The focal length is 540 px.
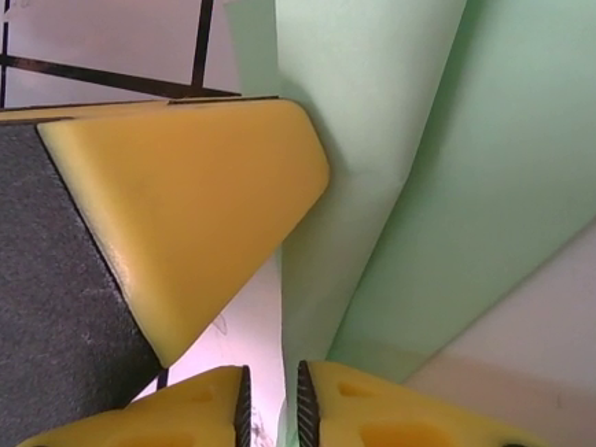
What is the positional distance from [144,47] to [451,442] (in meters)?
0.113

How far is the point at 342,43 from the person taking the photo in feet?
0.283

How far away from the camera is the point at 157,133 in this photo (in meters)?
0.068

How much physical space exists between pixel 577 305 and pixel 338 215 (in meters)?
0.039

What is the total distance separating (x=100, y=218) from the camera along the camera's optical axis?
65mm

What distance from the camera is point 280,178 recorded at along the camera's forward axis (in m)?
0.081

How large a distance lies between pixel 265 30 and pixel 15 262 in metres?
0.070

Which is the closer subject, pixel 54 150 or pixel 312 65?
pixel 54 150

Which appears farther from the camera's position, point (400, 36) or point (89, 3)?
point (89, 3)

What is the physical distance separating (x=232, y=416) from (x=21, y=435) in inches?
1.07

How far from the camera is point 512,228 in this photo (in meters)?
0.086

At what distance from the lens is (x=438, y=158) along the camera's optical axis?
0.092 m

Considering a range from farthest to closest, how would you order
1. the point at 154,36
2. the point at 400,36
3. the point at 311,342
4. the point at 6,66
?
1. the point at 6,66
2. the point at 154,36
3. the point at 311,342
4. the point at 400,36

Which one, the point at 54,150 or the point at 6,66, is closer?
the point at 54,150

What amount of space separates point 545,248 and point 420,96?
0.098 ft

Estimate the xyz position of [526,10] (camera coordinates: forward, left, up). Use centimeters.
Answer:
(8.1, -3.4, 3.2)

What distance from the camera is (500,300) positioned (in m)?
0.088

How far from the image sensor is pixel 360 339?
10.4 centimetres

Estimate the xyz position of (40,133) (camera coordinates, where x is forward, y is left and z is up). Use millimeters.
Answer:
(62, 31, 11)

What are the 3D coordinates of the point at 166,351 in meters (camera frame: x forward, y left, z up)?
(0.071, 0.017, -0.017)

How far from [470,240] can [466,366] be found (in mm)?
21

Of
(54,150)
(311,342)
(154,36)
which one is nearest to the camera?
(54,150)

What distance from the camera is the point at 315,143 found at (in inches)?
3.38
